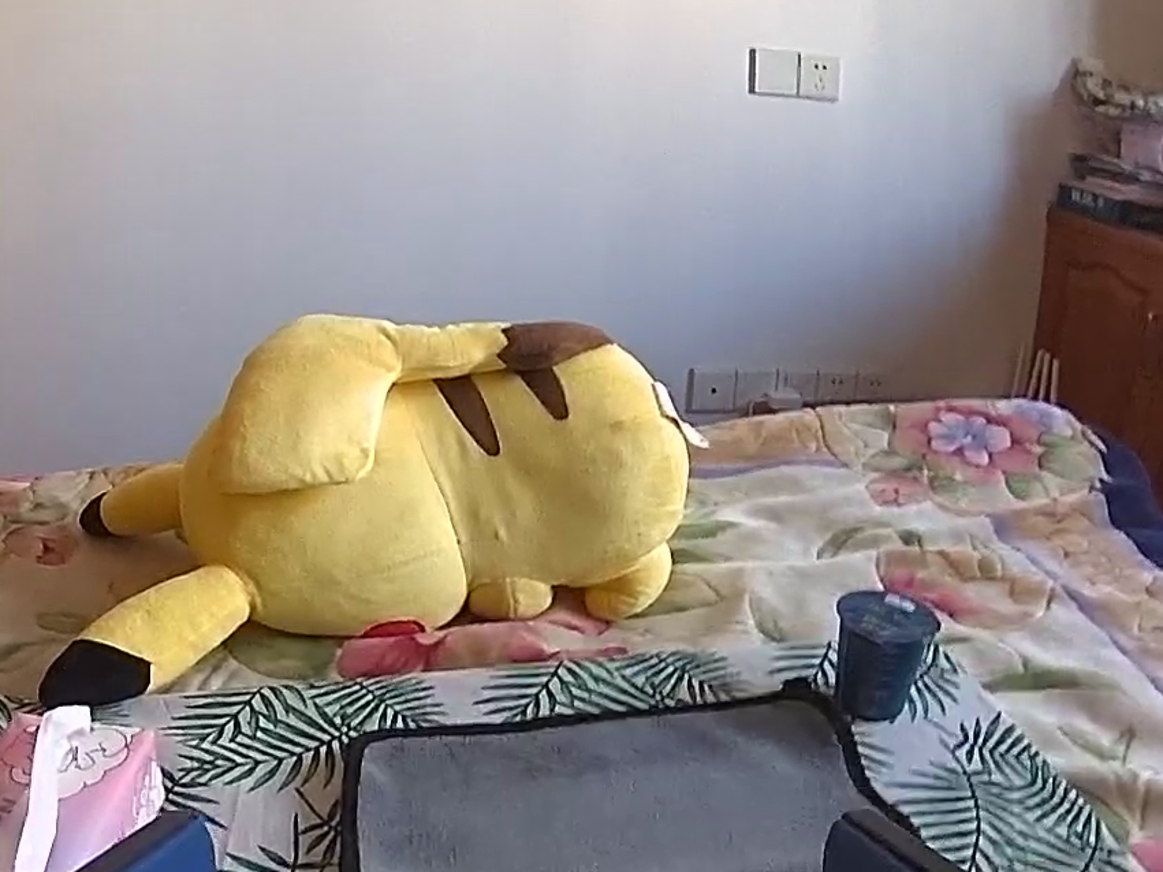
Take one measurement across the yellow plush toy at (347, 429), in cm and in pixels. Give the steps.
Physical size ≈ 22.6 cm
Endpoints: (330, 315), (378, 635)
Apparent size = √((378 − 330)² + (635 − 315)²) = 324 px
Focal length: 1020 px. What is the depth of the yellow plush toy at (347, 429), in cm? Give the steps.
Depth = focal length × physical size ÷ apparent size = 1020 × 22.6 ÷ 324 = 71.1 cm
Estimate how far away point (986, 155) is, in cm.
159.9
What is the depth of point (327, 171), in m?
1.485
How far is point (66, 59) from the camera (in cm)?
131.7
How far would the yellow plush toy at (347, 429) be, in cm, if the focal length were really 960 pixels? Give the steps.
Depth = focal length × physical size ÷ apparent size = 960 × 22.6 ÷ 324 = 67.0 cm
